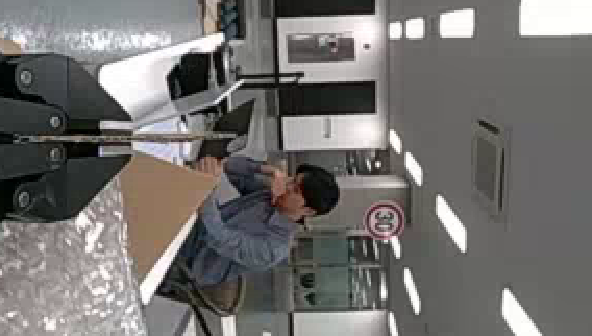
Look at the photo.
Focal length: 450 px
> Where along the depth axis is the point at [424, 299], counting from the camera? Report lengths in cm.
Approximately 723.4 centimeters.
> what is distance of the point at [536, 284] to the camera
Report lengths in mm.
Its depth is about 3359 millimeters.
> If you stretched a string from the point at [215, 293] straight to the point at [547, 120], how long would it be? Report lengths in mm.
I get 2481 millimeters.
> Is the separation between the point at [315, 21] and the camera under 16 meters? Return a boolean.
true
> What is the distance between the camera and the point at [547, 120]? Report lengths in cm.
About 304.0 centimeters from the camera.
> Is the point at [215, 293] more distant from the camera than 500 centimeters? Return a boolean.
false
